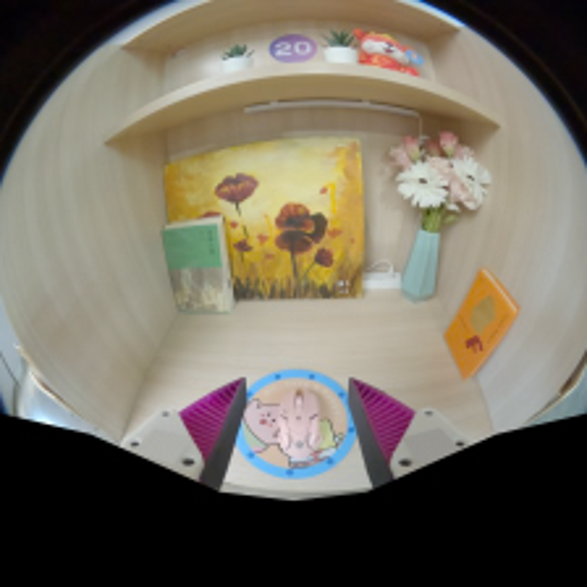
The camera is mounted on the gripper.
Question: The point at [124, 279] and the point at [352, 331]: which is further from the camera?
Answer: the point at [352, 331]

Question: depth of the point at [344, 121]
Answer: 41.8cm

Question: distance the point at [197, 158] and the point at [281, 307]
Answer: 44.2cm

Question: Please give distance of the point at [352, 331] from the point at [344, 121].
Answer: 49.8cm

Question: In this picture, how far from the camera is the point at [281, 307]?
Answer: 58.7cm

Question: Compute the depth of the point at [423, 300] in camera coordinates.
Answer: 55.0cm

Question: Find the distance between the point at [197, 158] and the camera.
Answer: 45.8cm

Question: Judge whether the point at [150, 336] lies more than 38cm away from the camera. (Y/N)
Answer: Y

